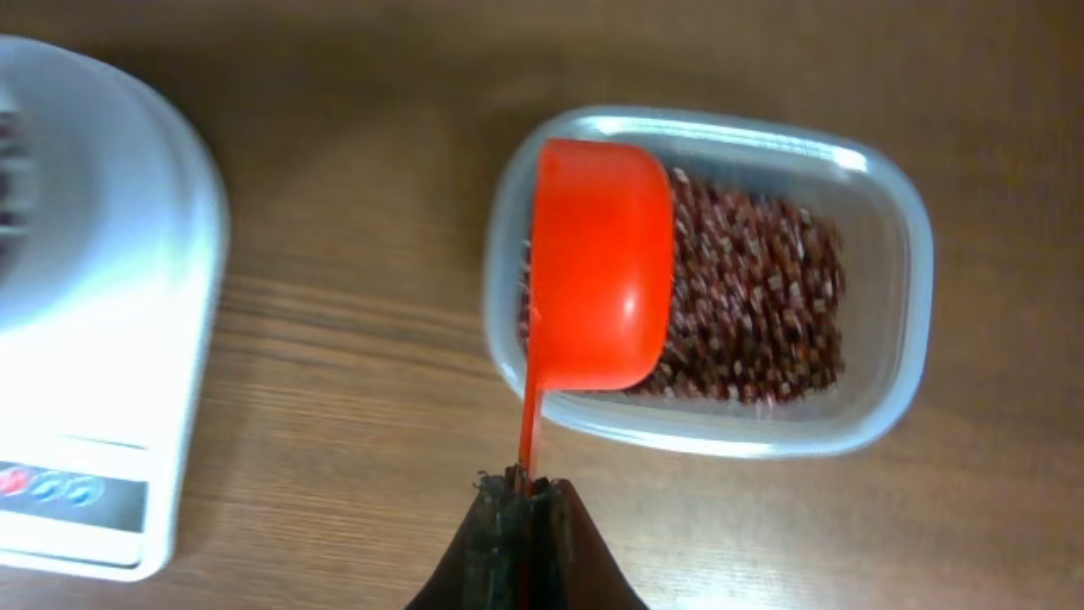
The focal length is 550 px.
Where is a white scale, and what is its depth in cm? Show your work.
Location: (114, 200)
Edges: (113, 70), (113, 578)
Size in the image = 578 - 70 = 508 px
Physical size ≈ 21.9 cm
Depth = focal length × physical size / size in the image = 550 × 21.9 / 508 = 23.7 cm
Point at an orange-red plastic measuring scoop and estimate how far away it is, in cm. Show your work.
Location: (603, 209)
Edges: (530, 308), (667, 316)
Size in the image = √((667 - 530)² + (316 - 308)²) = 137 px
Physical size ≈ 2.8 cm
Depth = focal length × physical size / size in the image = 550 × 2.8 / 137 = 11.2 cm
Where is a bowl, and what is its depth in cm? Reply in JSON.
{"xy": [803, 166], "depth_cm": 21.1}
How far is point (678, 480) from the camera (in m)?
0.267
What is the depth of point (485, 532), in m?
0.071
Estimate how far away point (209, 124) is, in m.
0.264
